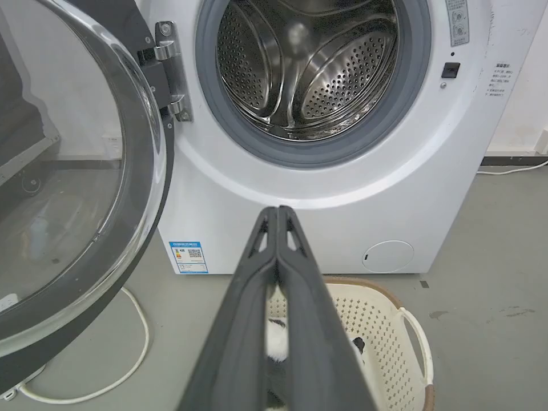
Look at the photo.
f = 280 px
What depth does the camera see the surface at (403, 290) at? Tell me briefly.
The surface at (403, 290) sits about 0.654 m away.
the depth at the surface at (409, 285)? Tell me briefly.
0.667 m, roughly.
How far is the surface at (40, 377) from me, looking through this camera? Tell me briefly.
It's roughly 0.538 m from the lens.
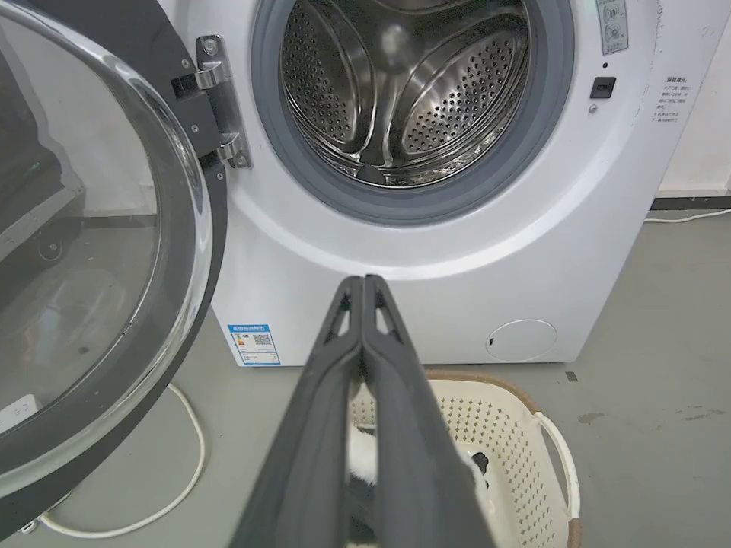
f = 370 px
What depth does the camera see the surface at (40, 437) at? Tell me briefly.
The surface at (40, 437) sits about 0.252 m away.
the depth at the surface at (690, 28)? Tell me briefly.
0.320 m, roughly.
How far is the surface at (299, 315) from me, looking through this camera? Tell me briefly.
It's roughly 0.591 m from the lens.
